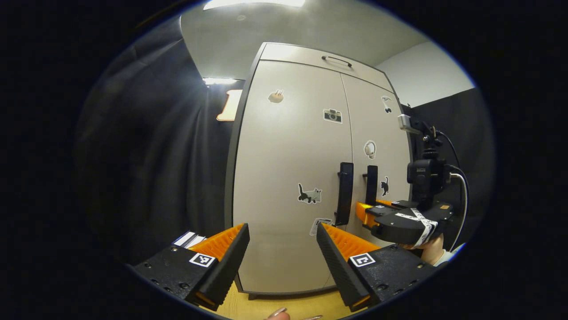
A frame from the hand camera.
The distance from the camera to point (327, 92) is 31.8 cm.
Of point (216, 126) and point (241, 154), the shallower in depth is point (241, 154).
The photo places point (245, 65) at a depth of 153.2 cm.
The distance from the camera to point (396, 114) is 33.4 cm.
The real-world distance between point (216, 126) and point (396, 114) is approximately 99.8 cm.
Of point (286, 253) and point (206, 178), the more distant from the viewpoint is point (206, 178).
